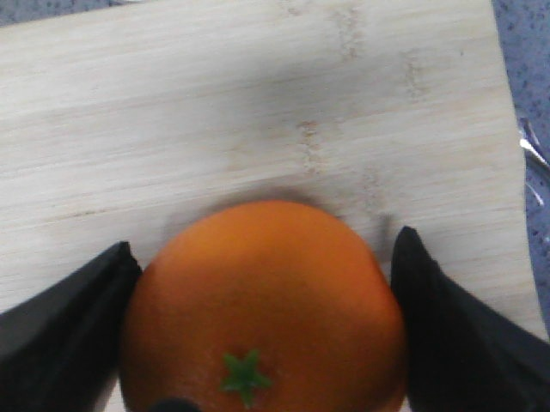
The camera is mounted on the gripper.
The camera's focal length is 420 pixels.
[request] Distance from camera to the point at [384, 29] minus distance to the point at [271, 216]: what is it? Answer in cm. Format: JSON
[reply] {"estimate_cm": 4.0}
[request] What distance is there between the point at [384, 29] and the point at [381, 242]? Answer in cm. Format: JSON
[reply] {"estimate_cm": 7.4}
[request] Say the depth of the point at [462, 97]. Answer in cm. Format: JSON
[reply] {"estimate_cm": 14.4}
[request] how far away is the point at [360, 61] from the point at [271, 216]
Answer in cm. Format: JSON
[reply] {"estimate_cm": 7.2}
[request] Guess how far the point at [539, 367] is from the lens. Answer in cm. Format: JSON
[reply] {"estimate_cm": 6.5}
[request] distance from camera to the point at [381, 242]? Answer in cm. Format: JSON
[reply] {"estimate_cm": 14.1}
[request] how far away is the point at [343, 128] from the point at [462, 97]
Answer in cm. Format: JSON
[reply] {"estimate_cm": 4.2}
